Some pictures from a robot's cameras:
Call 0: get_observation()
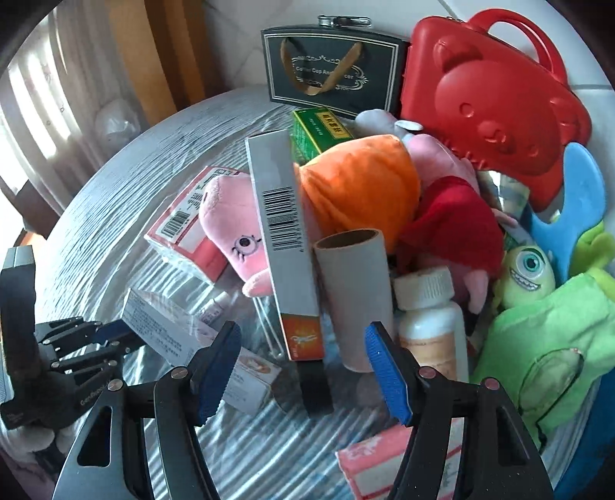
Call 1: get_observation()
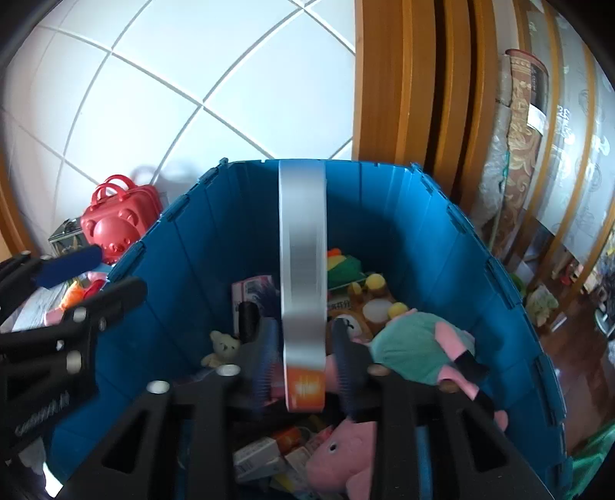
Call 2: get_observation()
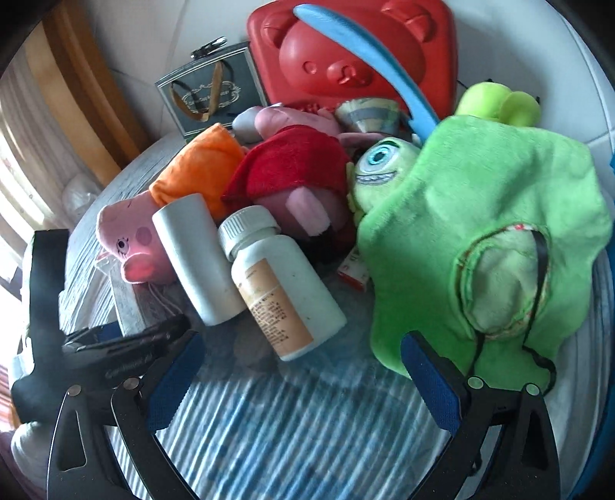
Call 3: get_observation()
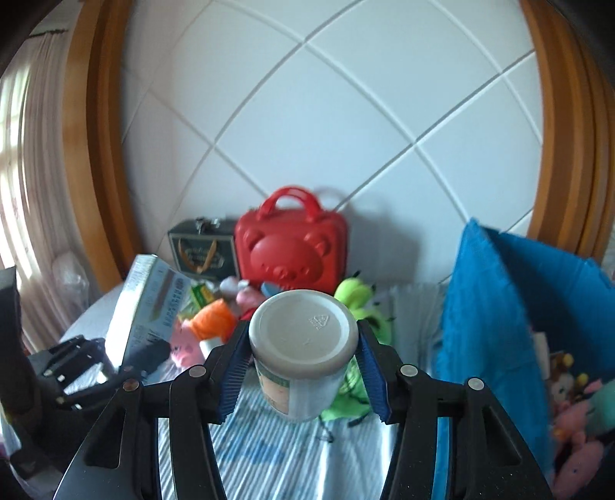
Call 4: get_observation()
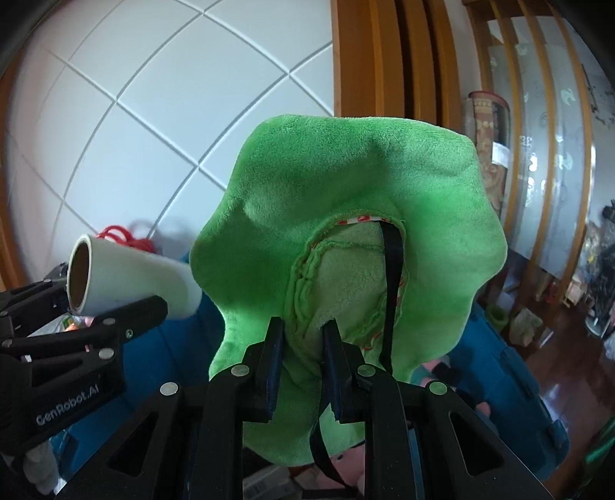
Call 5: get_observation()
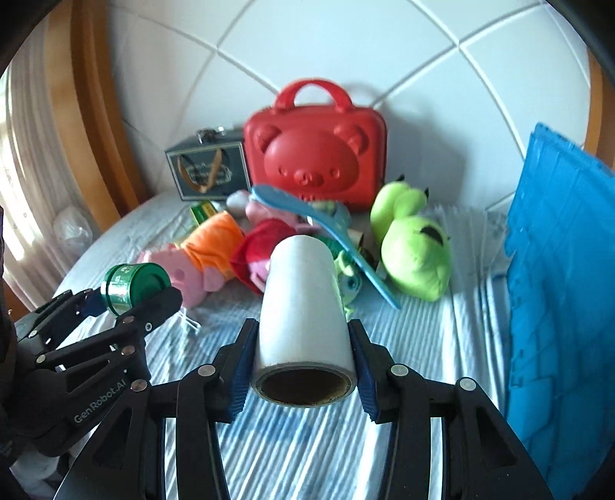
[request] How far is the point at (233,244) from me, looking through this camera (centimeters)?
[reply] 36.2 cm.
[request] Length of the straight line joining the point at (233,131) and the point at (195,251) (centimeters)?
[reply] 37.3 cm.
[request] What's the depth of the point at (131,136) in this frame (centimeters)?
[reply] 62.9 cm.
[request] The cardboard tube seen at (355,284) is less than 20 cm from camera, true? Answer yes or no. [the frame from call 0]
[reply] Yes.
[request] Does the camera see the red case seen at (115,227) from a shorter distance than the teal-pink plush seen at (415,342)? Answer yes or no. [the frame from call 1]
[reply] No.
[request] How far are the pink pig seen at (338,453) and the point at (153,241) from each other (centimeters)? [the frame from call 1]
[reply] 29.3 cm.
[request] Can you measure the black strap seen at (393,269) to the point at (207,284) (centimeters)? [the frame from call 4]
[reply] 10.6 cm.
